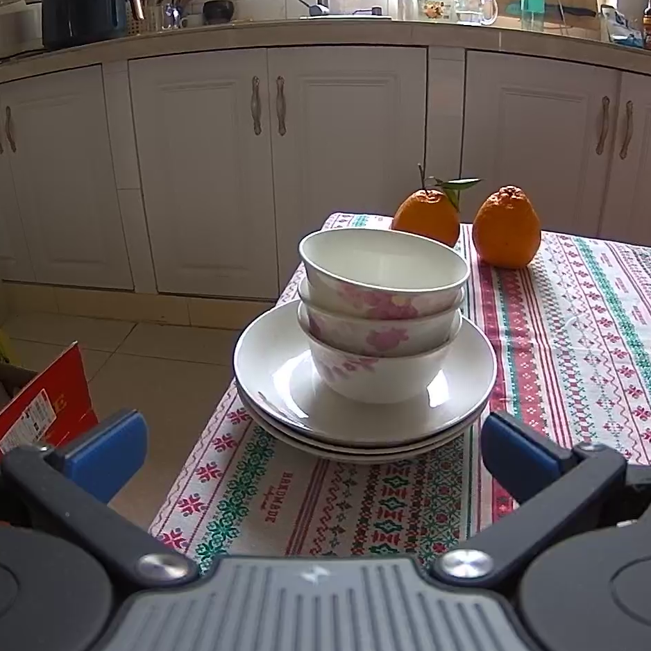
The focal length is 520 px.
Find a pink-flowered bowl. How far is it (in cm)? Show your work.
Pixel: (353, 334)
Opposite edges: (303, 311), (445, 339)
Apparent size = sqrt((445 - 303)**2 + (339 - 311)**2) = 145 px
True size ~ 8.8 cm
Depth = focal length * true size / apparent size = 520 * 8.8 / 145 = 31.6 cm
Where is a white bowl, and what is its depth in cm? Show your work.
Pixel: (364, 378)
Opposite edges: (311, 352), (442, 363)
Apparent size = sqrt((442 - 311)**2 + (363 - 352)**2) = 131 px
True size ~ 8.1 cm
Depth = focal length * true size / apparent size = 520 * 8.1 / 131 = 32.2 cm
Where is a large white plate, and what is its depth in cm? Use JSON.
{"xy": [272, 363], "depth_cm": 37.2}
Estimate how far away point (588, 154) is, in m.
1.08
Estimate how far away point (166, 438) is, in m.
1.12
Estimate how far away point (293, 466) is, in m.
0.32
